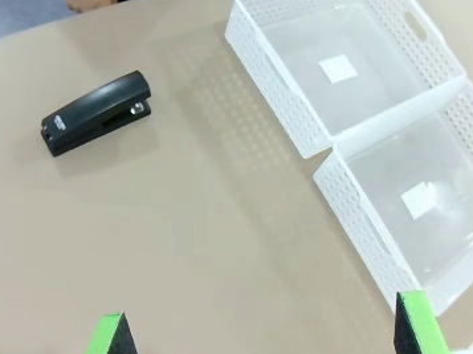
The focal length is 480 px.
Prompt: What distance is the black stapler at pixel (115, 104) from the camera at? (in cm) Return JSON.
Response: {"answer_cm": 46.7}

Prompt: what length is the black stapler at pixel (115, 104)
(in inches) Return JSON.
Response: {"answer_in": 4.6}

